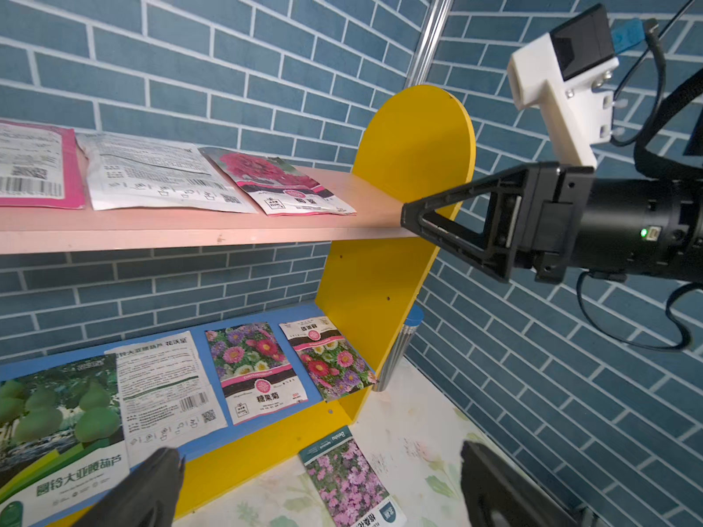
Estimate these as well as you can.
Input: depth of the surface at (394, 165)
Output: About 46.6 cm.
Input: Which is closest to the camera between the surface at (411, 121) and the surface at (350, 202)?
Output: The surface at (350, 202).
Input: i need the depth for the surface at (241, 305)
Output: About 75.1 cm.
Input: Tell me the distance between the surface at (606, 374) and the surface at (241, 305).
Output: About 77.8 cm.
